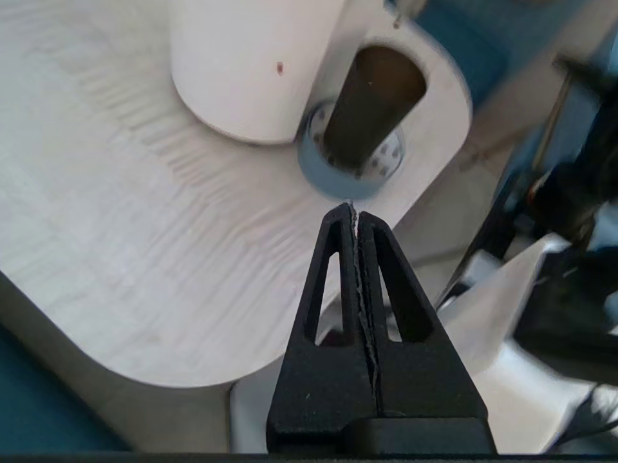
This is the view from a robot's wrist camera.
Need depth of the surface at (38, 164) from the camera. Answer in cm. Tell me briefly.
In this image, the depth of the surface at (38, 164) is roughly 44cm.
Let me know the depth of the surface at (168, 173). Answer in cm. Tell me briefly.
The distance between the lens and the surface at (168, 173) is 47cm.
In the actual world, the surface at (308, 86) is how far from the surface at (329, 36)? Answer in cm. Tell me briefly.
The distance from the surface at (308, 86) to the surface at (329, 36) is 6cm.
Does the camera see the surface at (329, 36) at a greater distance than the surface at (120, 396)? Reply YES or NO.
NO
